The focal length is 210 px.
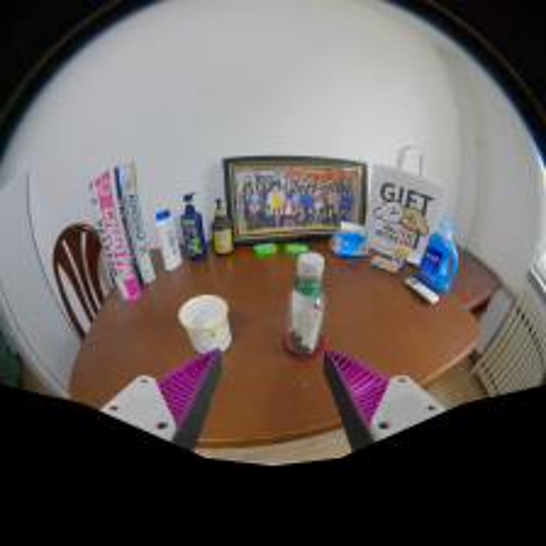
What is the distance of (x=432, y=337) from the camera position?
40.5 centimetres

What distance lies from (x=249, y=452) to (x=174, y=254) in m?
0.945

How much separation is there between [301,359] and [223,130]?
804 mm

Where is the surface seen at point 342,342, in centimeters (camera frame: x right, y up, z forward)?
(14.7, -15.3, 42.7)

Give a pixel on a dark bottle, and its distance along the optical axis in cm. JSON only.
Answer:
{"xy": [223, 230], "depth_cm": 70.7}

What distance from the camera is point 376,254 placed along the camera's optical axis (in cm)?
76.9

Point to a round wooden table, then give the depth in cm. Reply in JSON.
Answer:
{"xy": [147, 366], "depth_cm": 35.6}

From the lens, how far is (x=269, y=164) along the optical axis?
737mm

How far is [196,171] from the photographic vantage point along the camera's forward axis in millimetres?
728

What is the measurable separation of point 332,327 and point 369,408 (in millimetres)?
412

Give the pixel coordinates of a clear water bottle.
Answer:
(305, 310)

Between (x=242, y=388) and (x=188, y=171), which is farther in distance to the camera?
(x=188, y=171)

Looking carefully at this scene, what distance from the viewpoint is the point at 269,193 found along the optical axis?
781 millimetres

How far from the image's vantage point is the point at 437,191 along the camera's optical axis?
534mm

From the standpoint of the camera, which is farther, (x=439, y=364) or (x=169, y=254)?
(x=169, y=254)

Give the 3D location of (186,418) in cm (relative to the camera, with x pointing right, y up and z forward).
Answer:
(-3.7, -6.2, 6.8)

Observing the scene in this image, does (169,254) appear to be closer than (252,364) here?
No

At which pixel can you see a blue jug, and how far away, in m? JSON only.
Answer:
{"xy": [439, 254], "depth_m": 0.534}

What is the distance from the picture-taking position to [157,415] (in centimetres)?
6.1

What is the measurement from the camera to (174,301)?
543mm

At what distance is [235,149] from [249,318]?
24.78 inches

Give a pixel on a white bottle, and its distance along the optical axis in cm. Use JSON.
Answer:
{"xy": [166, 242], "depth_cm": 63.3}

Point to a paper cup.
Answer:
(205,322)
